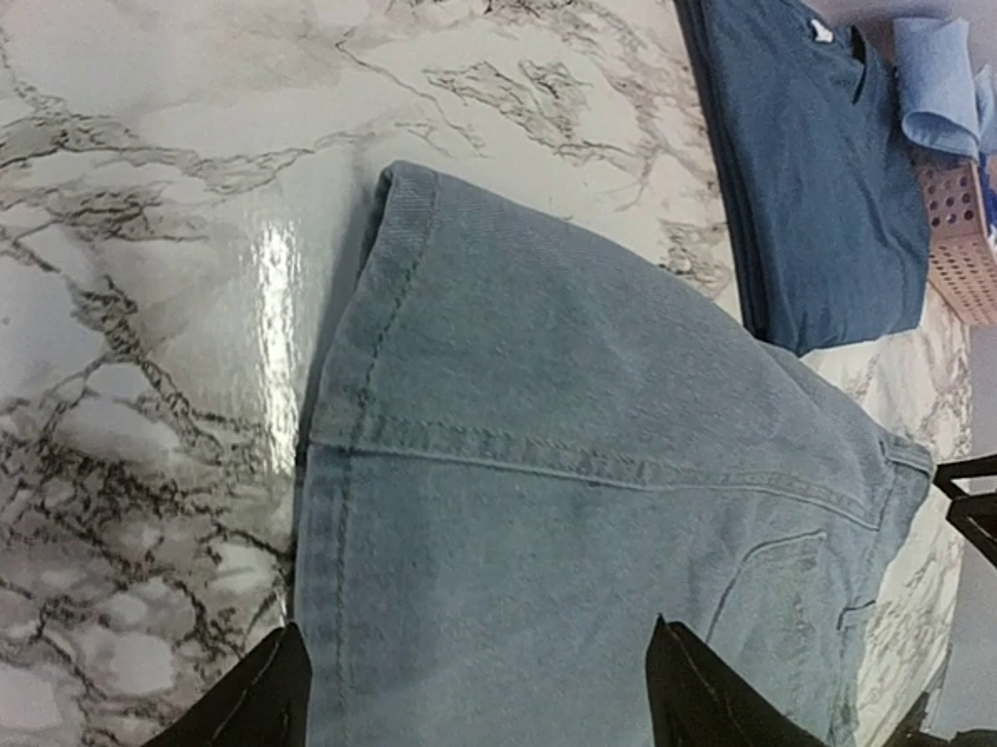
Where would you grab the blue garment at x=799, y=96, its left or right side, to pull it in toward the middle of the image?
left
What sign is the blue garment at x=799, y=96's horizontal offset from centre if leftward counts as positive, positive or negative?
negative
